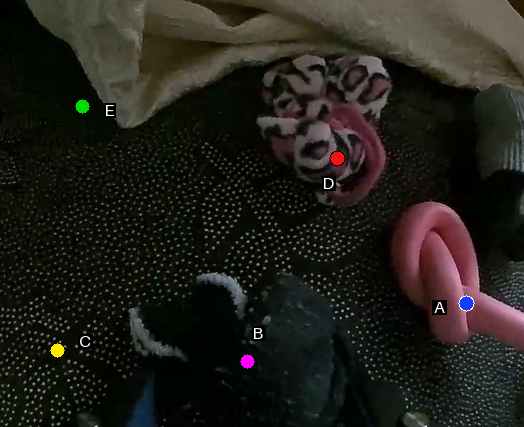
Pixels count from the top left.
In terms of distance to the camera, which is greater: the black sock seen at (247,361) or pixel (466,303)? Pixel (466,303)
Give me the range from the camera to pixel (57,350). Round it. Approx. 11 centimetres
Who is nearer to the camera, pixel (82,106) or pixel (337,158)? Pixel (337,158)
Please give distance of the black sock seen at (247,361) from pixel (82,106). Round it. Approx. 15 centimetres
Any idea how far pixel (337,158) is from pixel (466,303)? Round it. Approx. 8 centimetres
